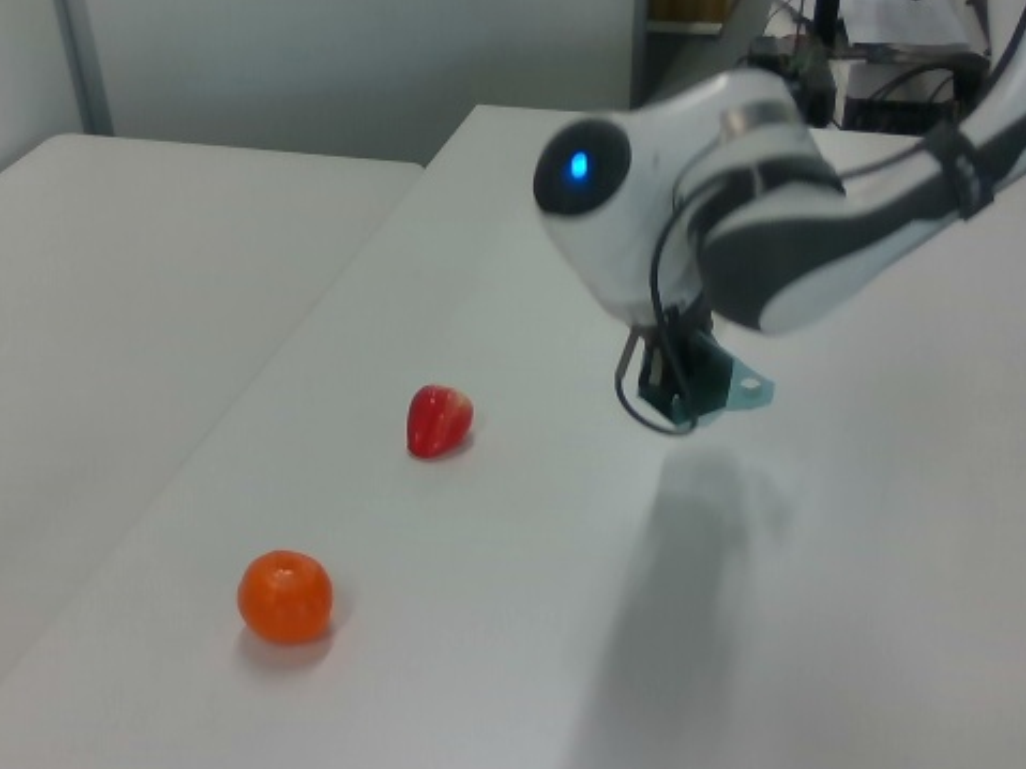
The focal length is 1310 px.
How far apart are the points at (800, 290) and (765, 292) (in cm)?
2.0
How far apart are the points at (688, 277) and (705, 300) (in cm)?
7.0
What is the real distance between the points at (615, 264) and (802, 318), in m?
0.126
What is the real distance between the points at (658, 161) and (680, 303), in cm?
15.0
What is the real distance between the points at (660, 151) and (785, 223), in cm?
9.0
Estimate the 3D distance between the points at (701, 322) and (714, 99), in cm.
21.4
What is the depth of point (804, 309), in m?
0.801
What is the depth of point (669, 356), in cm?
103.3
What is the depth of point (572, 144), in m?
0.829
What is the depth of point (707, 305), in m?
0.995
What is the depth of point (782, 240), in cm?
78.5
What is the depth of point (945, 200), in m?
0.776
